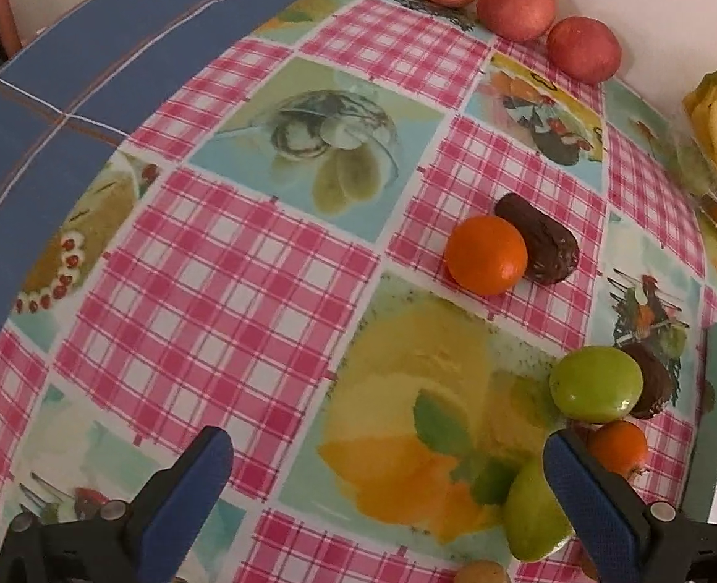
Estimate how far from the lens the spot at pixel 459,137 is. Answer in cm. 22.0 centimetres, roughly.
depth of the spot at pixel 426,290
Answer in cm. Depth: 17.9 centimetres.
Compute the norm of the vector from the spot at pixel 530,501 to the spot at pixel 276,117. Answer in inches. I'd say 9.3 inches.
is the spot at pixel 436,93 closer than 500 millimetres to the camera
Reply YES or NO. YES
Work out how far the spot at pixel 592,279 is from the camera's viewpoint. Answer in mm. Depth: 200 millimetres.
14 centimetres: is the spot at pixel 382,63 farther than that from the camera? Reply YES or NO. YES
